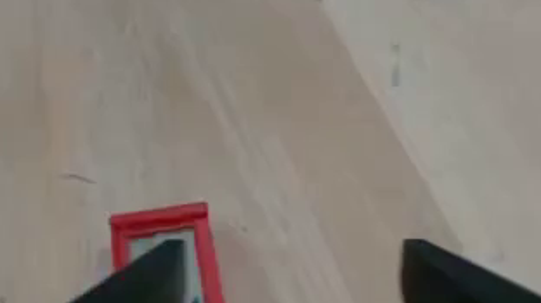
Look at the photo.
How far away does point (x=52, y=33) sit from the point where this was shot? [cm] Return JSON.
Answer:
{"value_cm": 26.8}
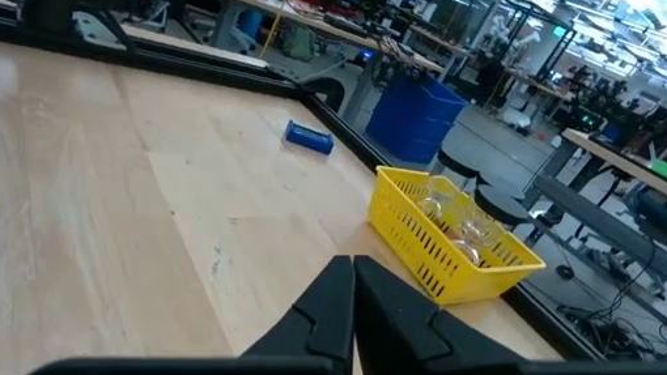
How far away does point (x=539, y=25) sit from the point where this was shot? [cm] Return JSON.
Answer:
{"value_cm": 439.0}
